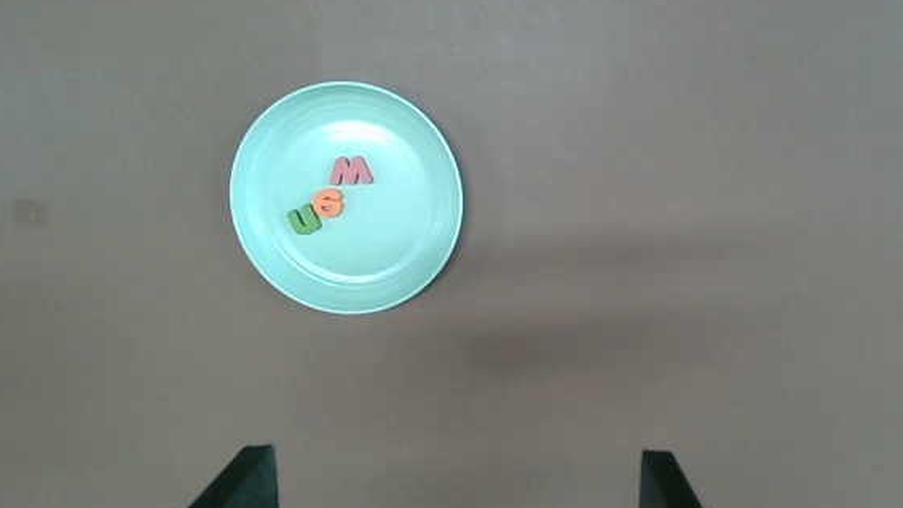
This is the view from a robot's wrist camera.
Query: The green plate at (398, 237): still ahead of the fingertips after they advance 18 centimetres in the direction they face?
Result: yes
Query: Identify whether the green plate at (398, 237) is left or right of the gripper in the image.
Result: left
